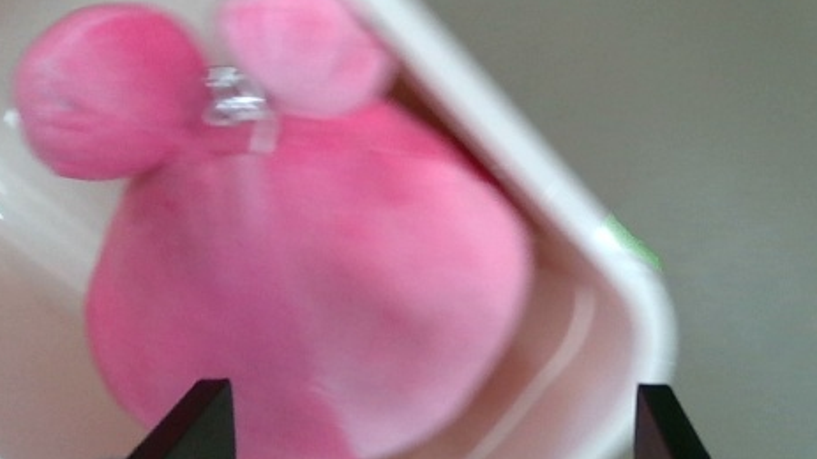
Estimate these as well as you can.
Query: How far must you still advance to be level with the toy @ (306,276)? I need it in centimetres.
Result: 8.8 cm
Query: Robot, how far are your fingertips from the box @ (502,142)? I need it in centimetres.
Result: 11.9 cm
Query: What is the up/down distance the TCP must travel in the tool frame to align with the toy @ (306,276)? I need it in centimetres.
Result: 0.4 cm up
Query: Would the gripper have to move left or right to meet the toy @ (306,276)?
Result: left
